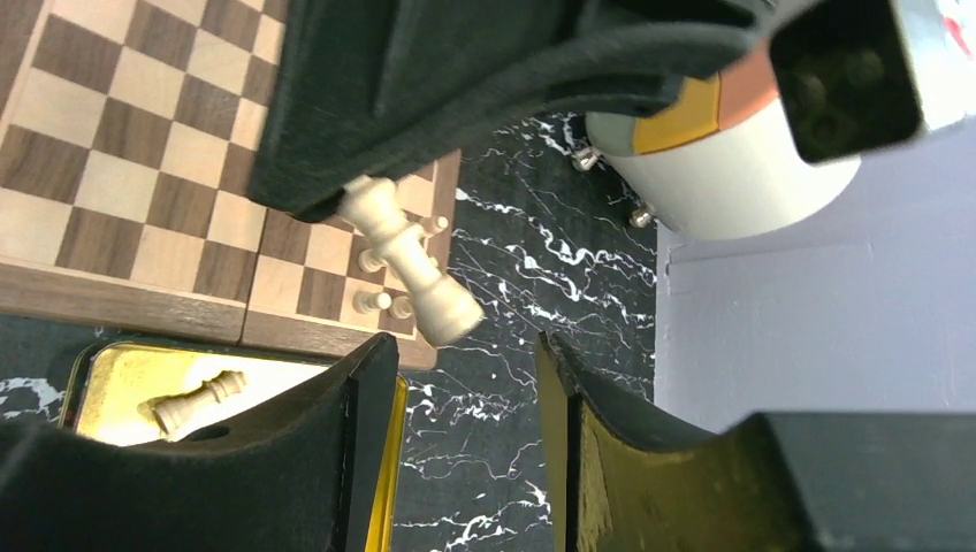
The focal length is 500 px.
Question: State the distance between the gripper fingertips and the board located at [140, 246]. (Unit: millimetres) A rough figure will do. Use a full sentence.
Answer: Measured at the fingertips, my distance to the board located at [140, 246] is 207 millimetres.

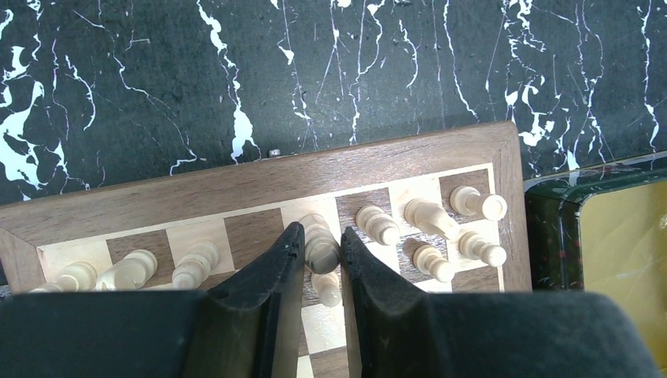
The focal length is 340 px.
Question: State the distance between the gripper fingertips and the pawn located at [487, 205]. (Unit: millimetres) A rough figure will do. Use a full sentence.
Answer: Measured at the fingertips, my distance to the pawn located at [487, 205] is 84 millimetres.

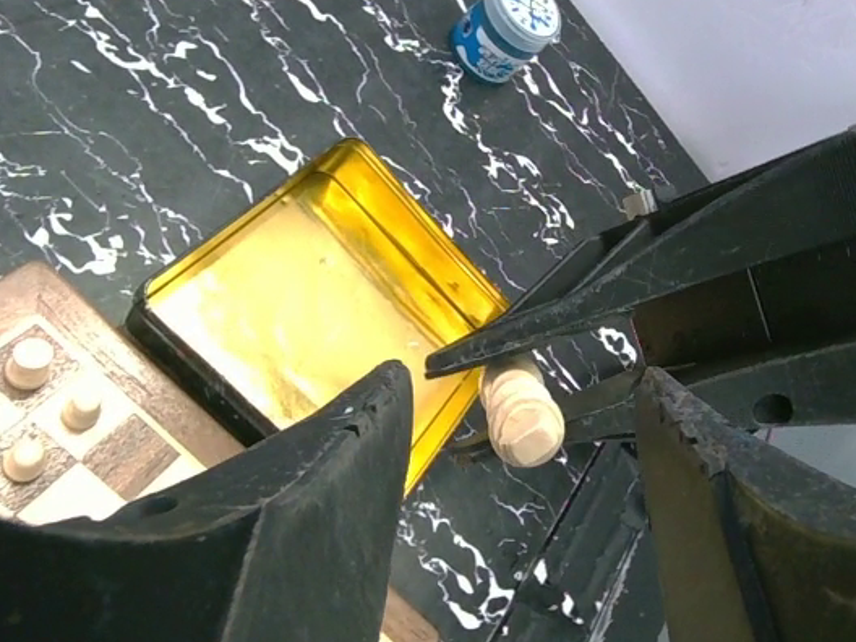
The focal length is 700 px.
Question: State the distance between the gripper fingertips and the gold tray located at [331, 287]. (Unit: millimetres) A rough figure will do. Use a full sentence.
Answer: Measured at the fingertips, my distance to the gold tray located at [331, 287] is 318 millimetres.

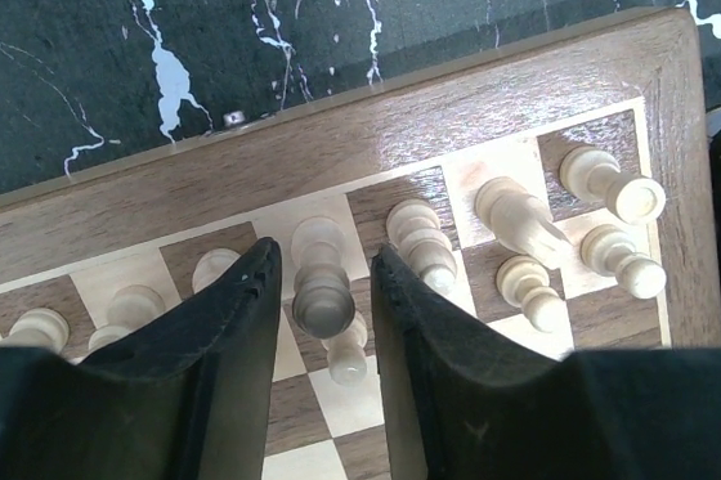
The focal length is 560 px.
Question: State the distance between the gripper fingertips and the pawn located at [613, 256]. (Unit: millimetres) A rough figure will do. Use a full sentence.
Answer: Measured at the fingertips, my distance to the pawn located at [613, 256] is 90 millimetres.

